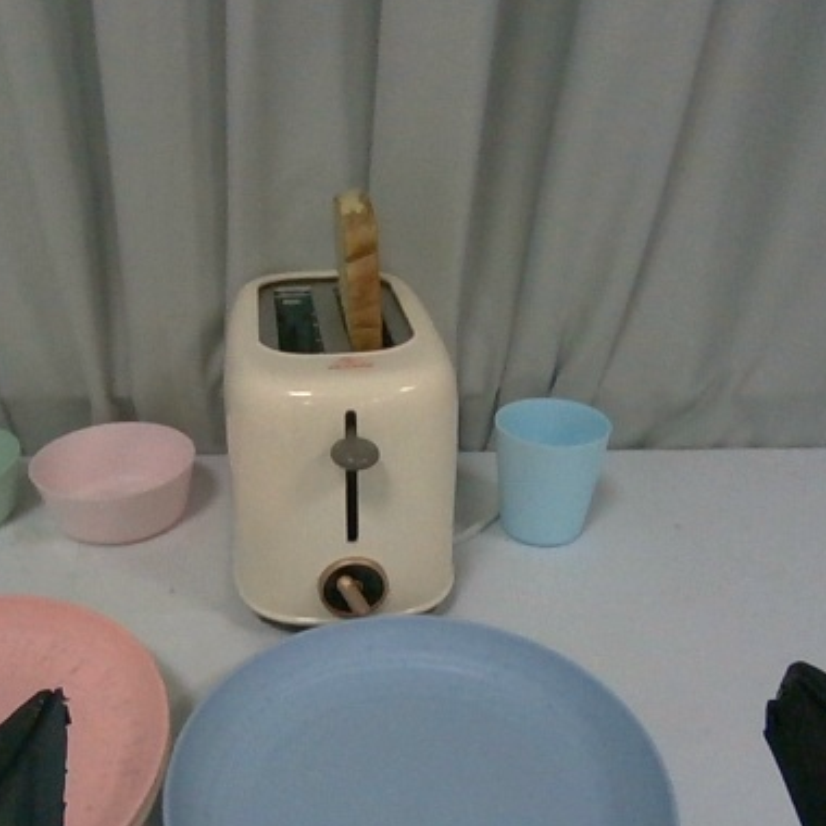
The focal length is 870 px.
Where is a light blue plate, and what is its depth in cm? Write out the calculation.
Location: (422, 816)
Endpoints: (164, 815), (674, 815)
Apparent size = 674 − 164 = 510 px
Physical size ≈ 21.8 cm
Depth = focal length × physical size / apparent size = 870 × 21.8 / 510 = 37.2 cm
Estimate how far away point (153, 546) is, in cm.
61.6
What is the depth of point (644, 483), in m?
0.671
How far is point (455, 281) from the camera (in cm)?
60.9
